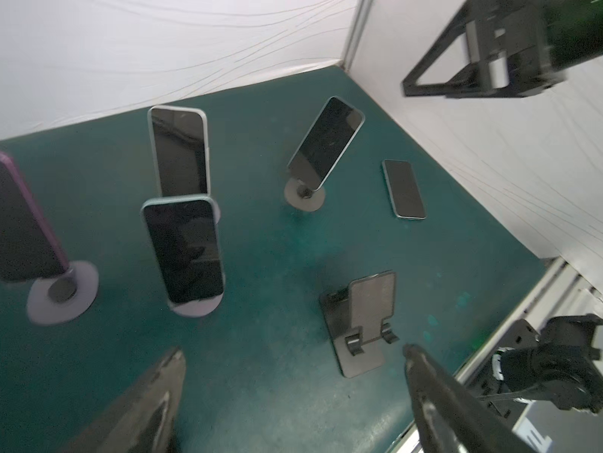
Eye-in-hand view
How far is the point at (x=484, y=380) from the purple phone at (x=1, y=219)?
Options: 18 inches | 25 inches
25 inches
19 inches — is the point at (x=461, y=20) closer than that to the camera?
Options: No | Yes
Yes
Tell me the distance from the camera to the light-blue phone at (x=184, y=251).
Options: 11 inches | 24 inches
11 inches
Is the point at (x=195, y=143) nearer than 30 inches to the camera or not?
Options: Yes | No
Yes
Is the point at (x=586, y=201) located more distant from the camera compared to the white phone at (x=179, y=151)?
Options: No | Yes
Yes
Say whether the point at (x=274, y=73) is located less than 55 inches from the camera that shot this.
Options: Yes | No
Yes
